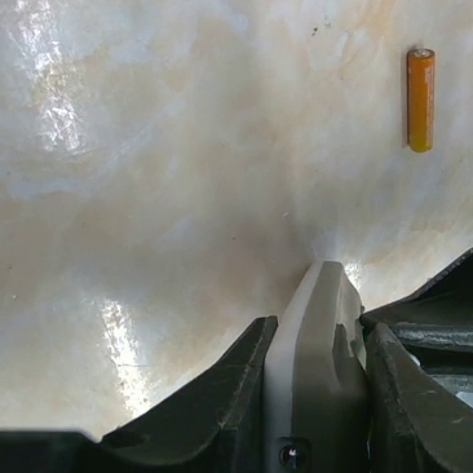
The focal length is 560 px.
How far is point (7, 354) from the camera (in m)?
0.140
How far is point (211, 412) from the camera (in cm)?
8.7
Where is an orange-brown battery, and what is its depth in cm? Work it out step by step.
Pixel: (420, 98)
Edge pixels: (420, 48), (420, 151)
Size in the image = 151 − 48 = 103 px
True size ≈ 4.4 cm
Distance = focal length × true size / size in the image = 560 × 4.4 / 103 = 23.9 cm
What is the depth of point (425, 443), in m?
0.071
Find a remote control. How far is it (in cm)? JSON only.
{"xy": [314, 421], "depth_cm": 10.4}
